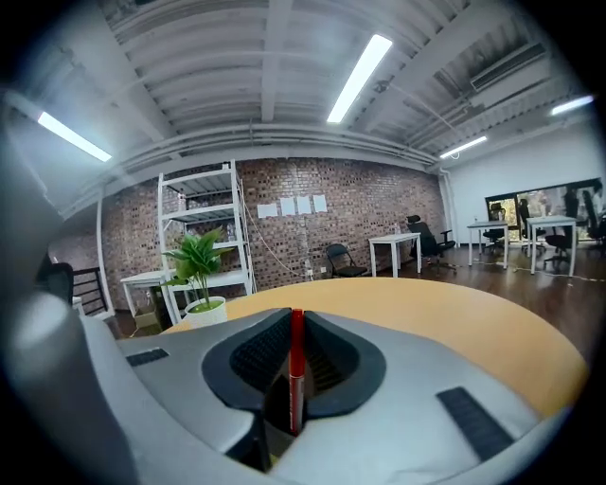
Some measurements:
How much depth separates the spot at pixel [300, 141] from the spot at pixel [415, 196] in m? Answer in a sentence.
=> Depth-wise, the spot at pixel [415, 196] exceeds the spot at pixel [300, 141] by 0.8 meters.
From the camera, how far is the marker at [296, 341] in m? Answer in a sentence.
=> Relative to the camera, the marker at [296, 341] sits at a depth of 0.1 meters.
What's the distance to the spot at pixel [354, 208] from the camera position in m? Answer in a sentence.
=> The spot at pixel [354, 208] has a depth from the camera of 2.4 meters.
